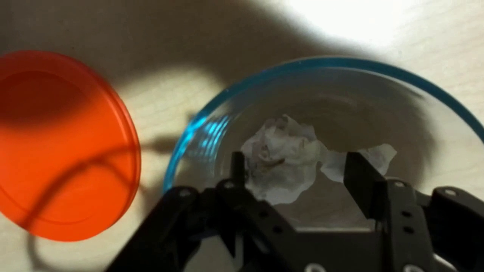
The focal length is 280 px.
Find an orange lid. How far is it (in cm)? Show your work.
Pixel: (71, 161)
Opposite edges: (70, 58), (70, 240)
Size in the image = 240 - 58 = 182 px
True size ≈ 15.0 cm
Depth = focal length · true size / size in the image = 280 · 15.0 / 182 = 23.1 cm
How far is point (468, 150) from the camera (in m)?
0.174
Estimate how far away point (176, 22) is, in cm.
18.6
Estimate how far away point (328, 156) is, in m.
0.186
